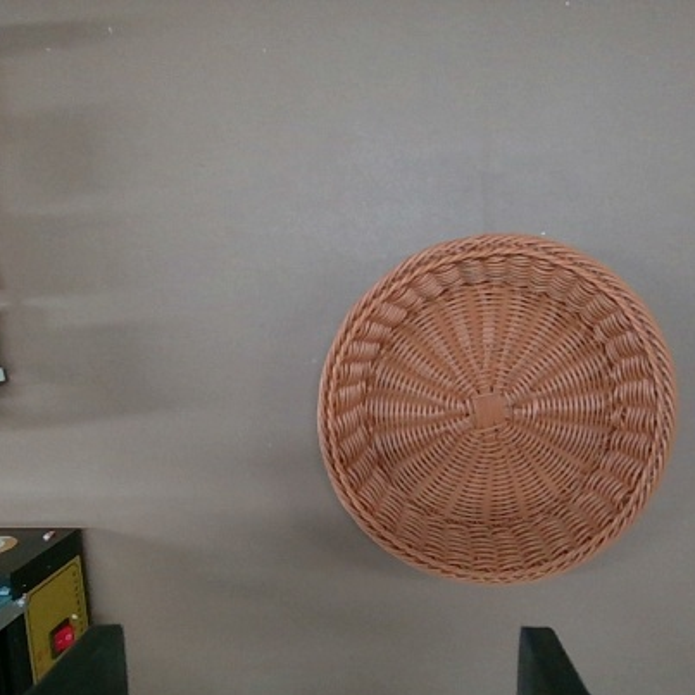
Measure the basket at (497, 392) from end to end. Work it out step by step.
Real size ≈ 28.7 cm
Opposite edges: (319, 408), (675, 408)
Apparent size = 675 − 319 = 356 px
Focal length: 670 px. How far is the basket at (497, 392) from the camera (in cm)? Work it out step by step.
Distance from the camera = focal length × real size / apparent size = 670 × 28.7 / 356 = 54.0 cm
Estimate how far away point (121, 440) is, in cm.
63.2
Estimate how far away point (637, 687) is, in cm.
64.1
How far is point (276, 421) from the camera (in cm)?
61.9
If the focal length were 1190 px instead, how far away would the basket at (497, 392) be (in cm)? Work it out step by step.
Distance from the camera = focal length × real size / apparent size = 1190 × 28.7 / 356 = 95.9 cm
